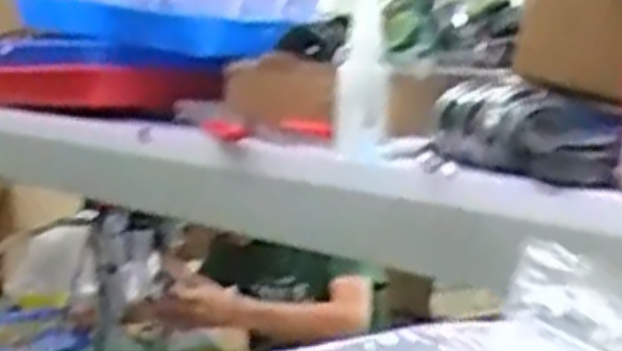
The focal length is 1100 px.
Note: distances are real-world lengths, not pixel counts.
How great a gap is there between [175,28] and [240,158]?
0.409 feet

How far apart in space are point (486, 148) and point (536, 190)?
0.05m

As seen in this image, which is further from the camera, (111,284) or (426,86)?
(111,284)

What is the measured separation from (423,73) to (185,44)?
0.609 feet

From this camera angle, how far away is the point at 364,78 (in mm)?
691

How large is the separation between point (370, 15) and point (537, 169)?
17.7 cm

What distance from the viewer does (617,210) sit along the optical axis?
0.53 meters

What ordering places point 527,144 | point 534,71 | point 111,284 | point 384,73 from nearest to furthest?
point 527,144 → point 534,71 → point 384,73 → point 111,284

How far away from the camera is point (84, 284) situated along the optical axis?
1892 mm

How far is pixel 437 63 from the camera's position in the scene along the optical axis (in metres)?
0.74

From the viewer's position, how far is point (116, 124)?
98.8 cm

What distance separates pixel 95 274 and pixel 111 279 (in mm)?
32

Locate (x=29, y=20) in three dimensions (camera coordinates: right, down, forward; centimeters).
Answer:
(-24.4, -13.5, 94.0)

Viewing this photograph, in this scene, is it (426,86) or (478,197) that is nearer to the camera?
(478,197)

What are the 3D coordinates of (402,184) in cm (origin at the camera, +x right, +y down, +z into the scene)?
(5.0, 0.5, 61.2)

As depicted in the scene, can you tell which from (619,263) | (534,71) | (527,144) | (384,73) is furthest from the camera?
(619,263)

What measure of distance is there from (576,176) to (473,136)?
2.66 inches

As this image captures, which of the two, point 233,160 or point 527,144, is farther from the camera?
point 233,160

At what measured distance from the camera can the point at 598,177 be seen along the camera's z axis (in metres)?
0.57

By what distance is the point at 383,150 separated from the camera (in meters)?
0.68

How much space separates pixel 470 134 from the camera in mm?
614

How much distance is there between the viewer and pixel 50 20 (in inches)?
36.17

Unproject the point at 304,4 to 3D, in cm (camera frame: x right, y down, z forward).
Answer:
(-0.5, -14.1, 90.5)
